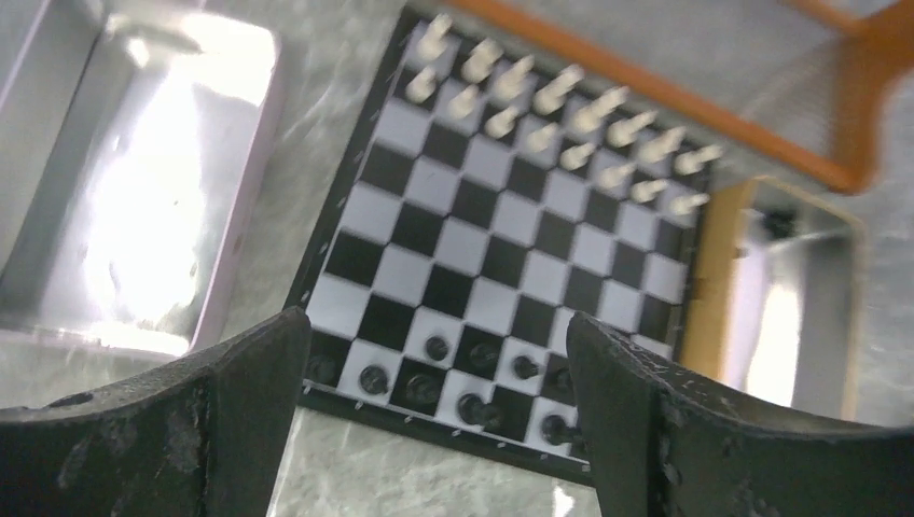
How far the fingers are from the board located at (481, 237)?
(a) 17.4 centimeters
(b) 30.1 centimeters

(a) 17.4 centimeters

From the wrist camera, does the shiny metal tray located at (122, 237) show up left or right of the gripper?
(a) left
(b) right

(a) left

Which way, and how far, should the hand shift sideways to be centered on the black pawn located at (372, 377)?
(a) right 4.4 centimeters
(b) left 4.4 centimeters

(b) left 4.4 centimeters

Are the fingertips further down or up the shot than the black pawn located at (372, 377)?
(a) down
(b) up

(b) up

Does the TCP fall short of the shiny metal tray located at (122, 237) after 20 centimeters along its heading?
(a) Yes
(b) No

(b) No

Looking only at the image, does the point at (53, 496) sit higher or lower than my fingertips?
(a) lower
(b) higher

(a) lower

